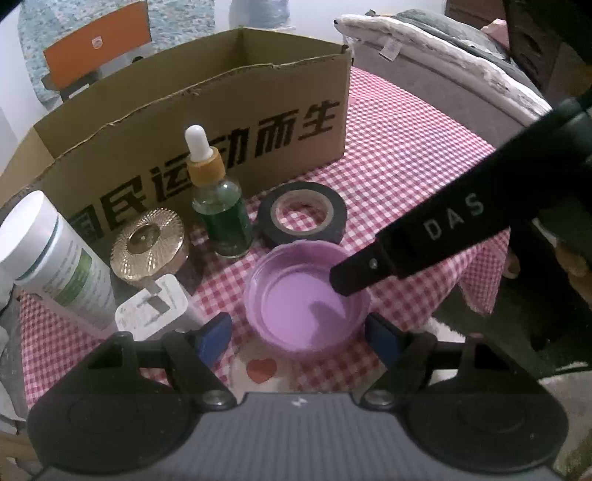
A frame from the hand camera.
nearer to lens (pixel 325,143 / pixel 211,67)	Pixel 325,143.
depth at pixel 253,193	9.0 inches.
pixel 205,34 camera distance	52.4 inches.
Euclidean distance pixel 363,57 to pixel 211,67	23.7 inches.
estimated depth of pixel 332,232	7.9 inches.
